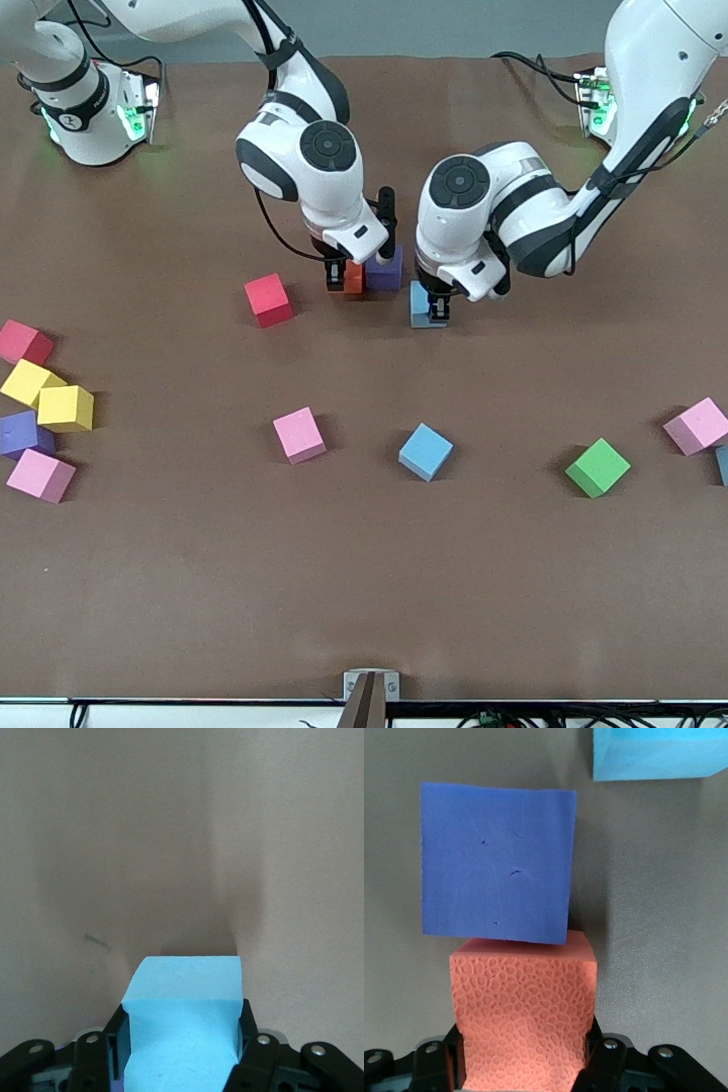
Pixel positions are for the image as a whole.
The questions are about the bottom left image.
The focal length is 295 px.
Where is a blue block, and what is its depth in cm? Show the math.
Pixel: (182, 1025)
Endpoints: (129, 1023), (239, 1023)
Span in the image = 239 - 129 = 110 px
Physical span ≈ 5.2 cm
Distance = focal length · physical span / span in the image = 295 · 5.2 / 110 = 13.9 cm
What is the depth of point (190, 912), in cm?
19.2
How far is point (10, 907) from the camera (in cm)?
20.0
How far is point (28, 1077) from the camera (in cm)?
9.6
